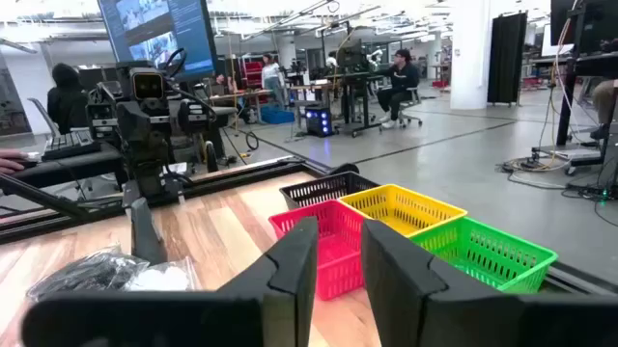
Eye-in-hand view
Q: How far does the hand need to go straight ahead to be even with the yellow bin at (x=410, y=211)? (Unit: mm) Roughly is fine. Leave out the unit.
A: 345
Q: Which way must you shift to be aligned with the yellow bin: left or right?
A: right
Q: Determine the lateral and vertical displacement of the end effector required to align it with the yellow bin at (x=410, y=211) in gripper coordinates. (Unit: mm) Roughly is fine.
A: 146 right, 172 down
